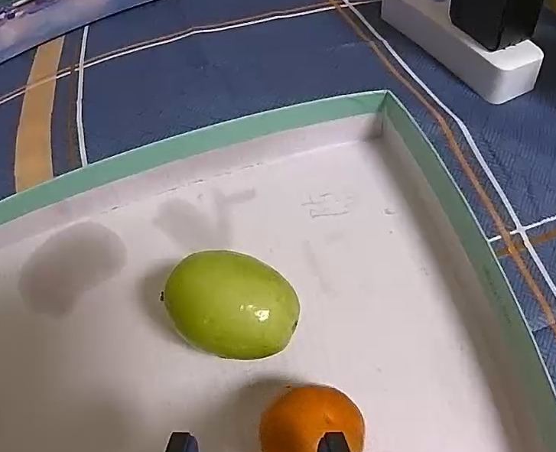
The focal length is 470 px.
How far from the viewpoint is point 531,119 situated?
0.799ft

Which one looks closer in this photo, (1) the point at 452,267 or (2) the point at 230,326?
(2) the point at 230,326

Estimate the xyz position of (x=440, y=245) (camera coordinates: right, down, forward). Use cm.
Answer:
(7.1, 0.7, 19.6)

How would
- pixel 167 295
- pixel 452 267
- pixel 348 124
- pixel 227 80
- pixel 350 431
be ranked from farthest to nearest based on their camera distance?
1. pixel 227 80
2. pixel 348 124
3. pixel 452 267
4. pixel 167 295
5. pixel 350 431

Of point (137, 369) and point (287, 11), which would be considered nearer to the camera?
point (137, 369)

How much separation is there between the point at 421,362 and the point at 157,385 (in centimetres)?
10.5

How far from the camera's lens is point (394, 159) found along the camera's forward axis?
8.86 inches

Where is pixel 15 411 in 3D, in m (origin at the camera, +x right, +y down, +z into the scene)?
(-0.116, 0.077, 0.170)

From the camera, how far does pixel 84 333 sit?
0.620 feet

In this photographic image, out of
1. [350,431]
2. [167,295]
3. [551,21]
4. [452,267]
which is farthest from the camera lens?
[551,21]

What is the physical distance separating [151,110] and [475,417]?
8.97 inches

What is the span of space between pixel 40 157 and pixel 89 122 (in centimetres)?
3.6

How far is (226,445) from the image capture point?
0.519ft

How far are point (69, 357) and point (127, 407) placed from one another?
37mm

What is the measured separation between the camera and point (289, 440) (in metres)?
0.134

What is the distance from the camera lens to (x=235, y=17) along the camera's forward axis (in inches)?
12.53

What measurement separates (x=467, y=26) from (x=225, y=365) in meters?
0.231

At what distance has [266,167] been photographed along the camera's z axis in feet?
0.757

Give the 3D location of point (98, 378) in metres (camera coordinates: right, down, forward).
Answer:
(-0.075, 0.061, 0.177)

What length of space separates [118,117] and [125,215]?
72 millimetres

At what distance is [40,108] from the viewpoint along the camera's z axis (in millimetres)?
278

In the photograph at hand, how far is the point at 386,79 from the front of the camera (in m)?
0.267

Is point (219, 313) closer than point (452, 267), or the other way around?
point (219, 313)
